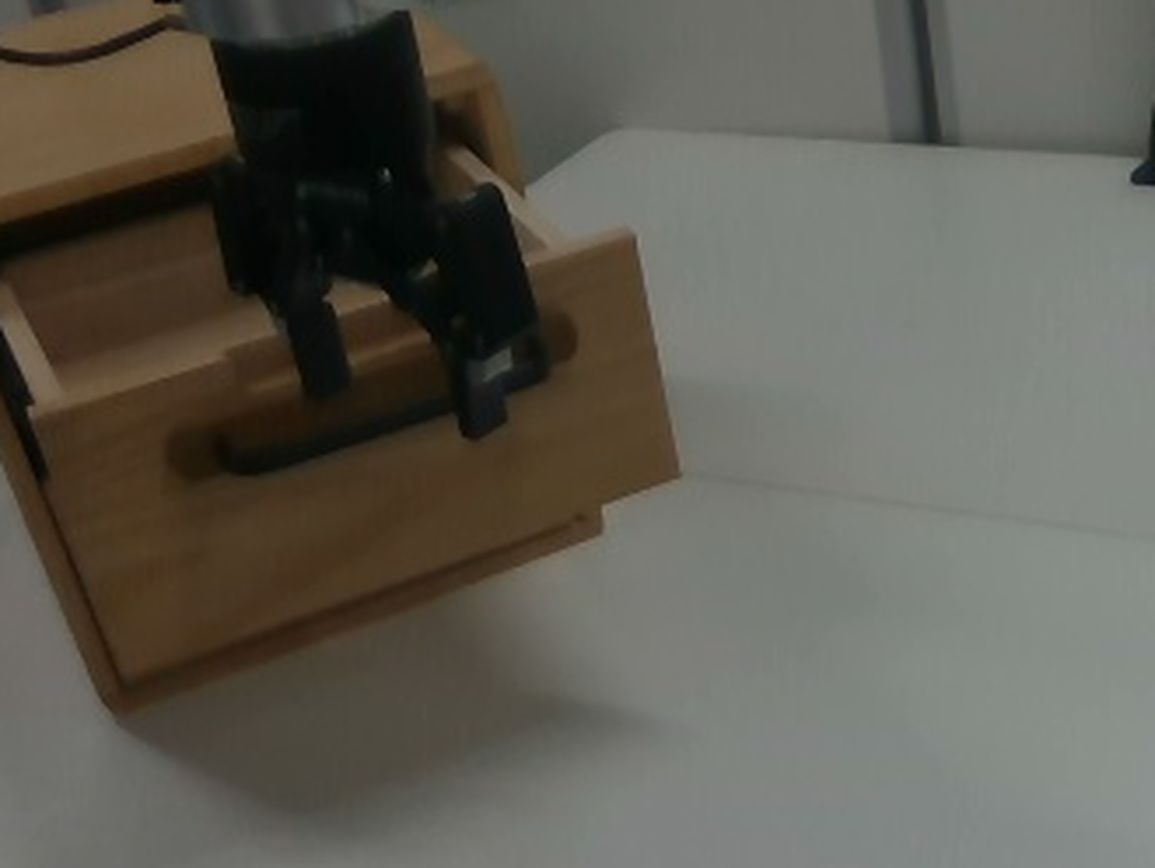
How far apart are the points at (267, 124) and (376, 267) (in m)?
0.068
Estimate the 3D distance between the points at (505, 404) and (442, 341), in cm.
3.9
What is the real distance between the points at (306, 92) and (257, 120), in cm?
2.5
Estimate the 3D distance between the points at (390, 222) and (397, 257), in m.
0.015
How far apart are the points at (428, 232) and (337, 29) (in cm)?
8.7
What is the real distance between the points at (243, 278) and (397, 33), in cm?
14.5
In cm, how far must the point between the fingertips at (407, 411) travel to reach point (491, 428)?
4.8
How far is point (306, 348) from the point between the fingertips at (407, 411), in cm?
5.1
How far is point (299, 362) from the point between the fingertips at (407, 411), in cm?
5.2
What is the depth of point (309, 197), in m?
0.838
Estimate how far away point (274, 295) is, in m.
0.881
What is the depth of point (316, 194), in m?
0.834
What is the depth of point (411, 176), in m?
0.812
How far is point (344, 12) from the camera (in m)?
0.764
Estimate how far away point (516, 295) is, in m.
0.826
